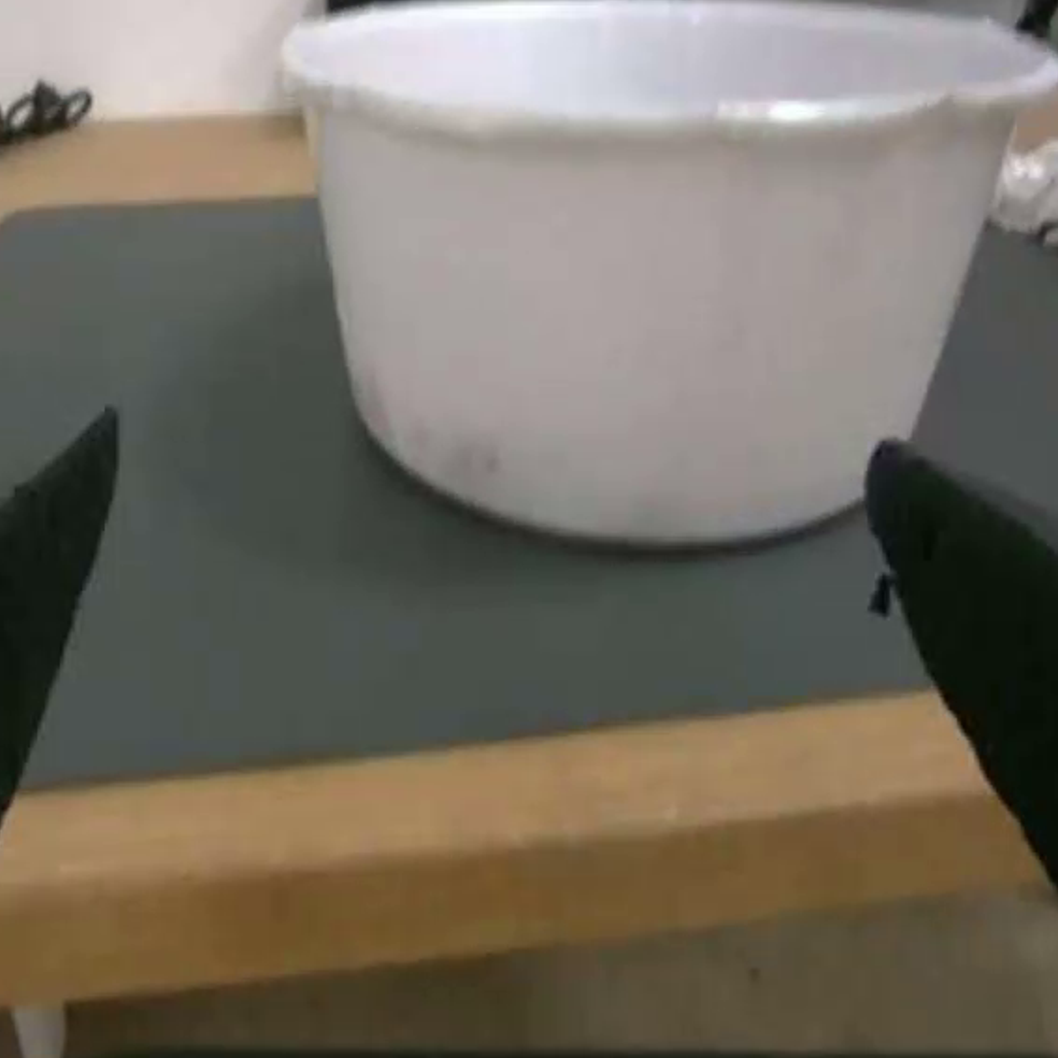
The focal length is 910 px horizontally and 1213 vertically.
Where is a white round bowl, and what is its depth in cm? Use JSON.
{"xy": [653, 238], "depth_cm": 21.0}
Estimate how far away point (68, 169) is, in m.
0.623
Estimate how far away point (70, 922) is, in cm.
17.6
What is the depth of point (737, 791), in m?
0.188
